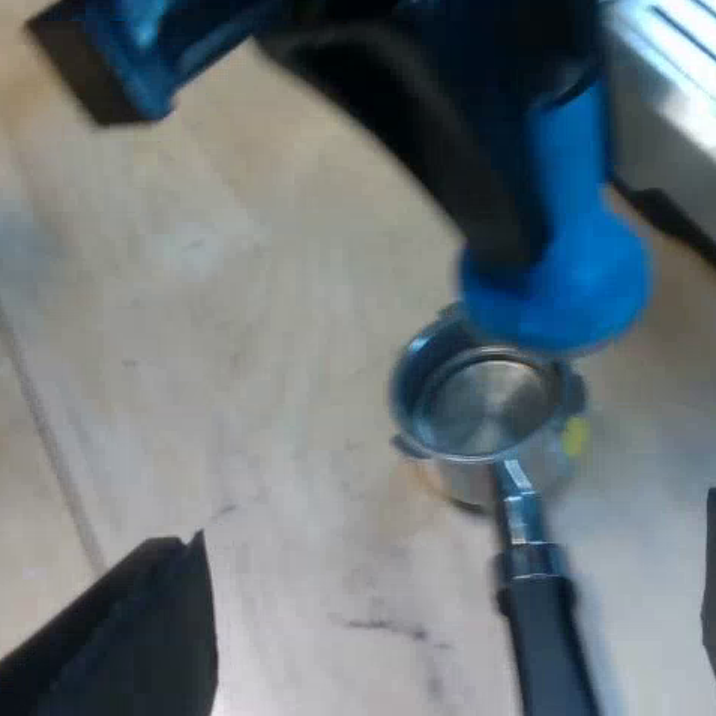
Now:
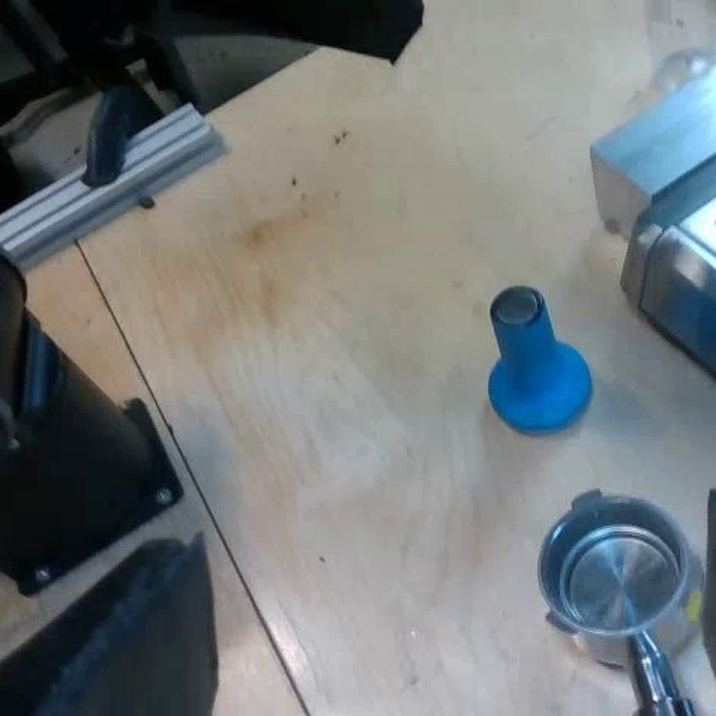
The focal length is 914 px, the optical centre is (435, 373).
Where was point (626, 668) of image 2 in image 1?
[489, 510]
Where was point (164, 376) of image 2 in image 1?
out of view
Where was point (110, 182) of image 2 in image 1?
out of view
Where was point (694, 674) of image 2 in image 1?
[564, 521]
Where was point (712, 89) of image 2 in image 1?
out of view
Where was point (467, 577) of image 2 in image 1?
[309, 397]
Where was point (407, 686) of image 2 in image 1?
[219, 513]
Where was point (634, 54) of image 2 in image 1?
out of view
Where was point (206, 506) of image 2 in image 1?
out of view
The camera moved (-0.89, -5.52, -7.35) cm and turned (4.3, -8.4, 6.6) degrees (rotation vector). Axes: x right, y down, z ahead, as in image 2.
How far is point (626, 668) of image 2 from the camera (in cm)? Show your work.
Same point in image 1: (489, 510)
Lens distortion: small
Without the rotation = (489, 510) rotated by (-4.3, 8.4, -6.6) degrees = (647, 569)
Disparity in y = 569 - 668 = -99 px
Pixels from centre = 569 - 373 = 196 px
Depth = (focal length * move down - pixels from centre * move ahead) / disparity = (914 * (-5.52) - 196 * (-7.35)) / (-99) = (-5045.28 - (-1440.6)) / (-99) = -3604.68 / (-99) = 36.4 cm
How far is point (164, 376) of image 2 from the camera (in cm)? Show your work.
Same point in image 1: out of view, so can't triangulate
Depth ≈ 53.3 cm
